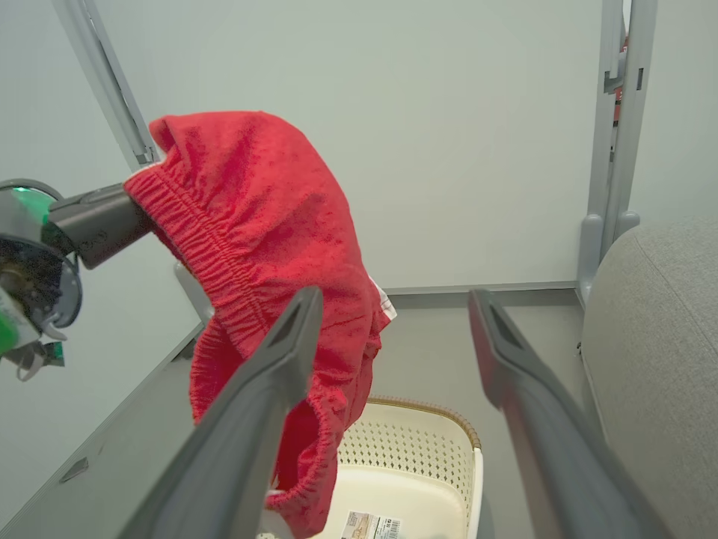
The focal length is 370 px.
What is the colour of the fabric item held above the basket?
The fabric item is red.

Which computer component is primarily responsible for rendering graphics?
The graphics processing unit (GPU)

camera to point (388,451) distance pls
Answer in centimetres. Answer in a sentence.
Point (388,451) has a depth from the camera of 55.9 cm.

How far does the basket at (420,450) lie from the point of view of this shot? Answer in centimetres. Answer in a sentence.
The distance from the camera to the basket at (420,450) is 53.2 cm.

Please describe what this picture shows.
A red garment with an elasticated edge is held by a dark gripper above a cream-coloured basket, with pale panels behind and a grey upholstered surface to the right.

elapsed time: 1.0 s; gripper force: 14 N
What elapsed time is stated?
1.0 s

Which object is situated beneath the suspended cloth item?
A plastic basket with a perforated side is beneath the cloth item.

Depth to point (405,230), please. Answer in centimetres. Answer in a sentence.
In camera coordinates, point (405,230) has a depth of 83.0 cm.

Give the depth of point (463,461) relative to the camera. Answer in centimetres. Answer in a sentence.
The camera sees point (463,461) at a depth of 48.1 cm.

